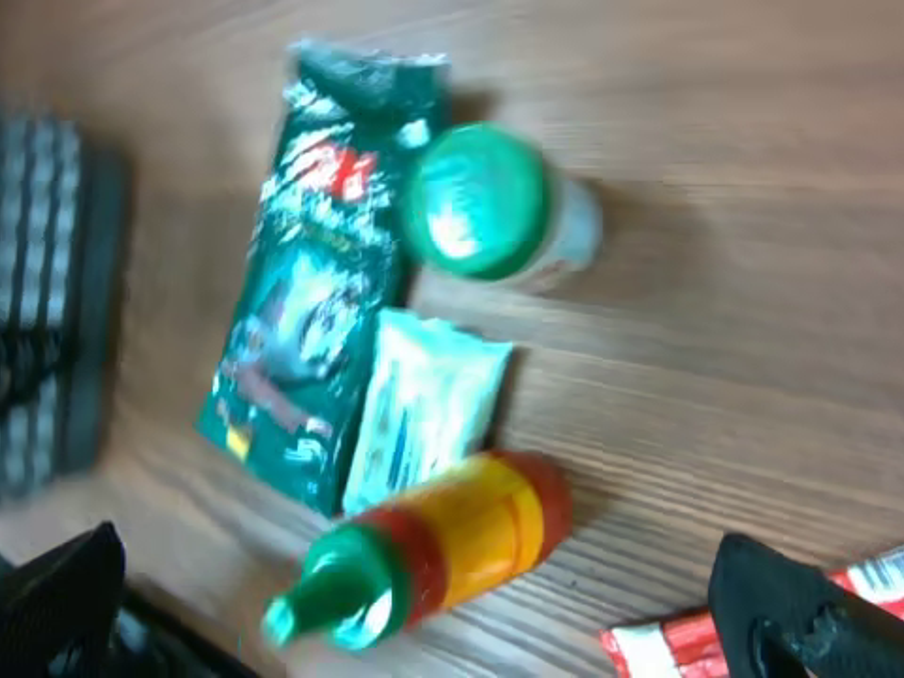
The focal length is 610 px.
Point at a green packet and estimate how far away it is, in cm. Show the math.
Location: (366, 100)
Edges: (267, 483), (378, 55)
Size in the image = √((378 − 267)² + (483 − 55)²) = 442 px
True size ≈ 28.9 cm
Distance = focal length × true size / size in the image = 610 × 28.9 / 442 = 39.9 cm
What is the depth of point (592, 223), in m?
0.293
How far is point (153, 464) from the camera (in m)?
0.525
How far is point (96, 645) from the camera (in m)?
0.088
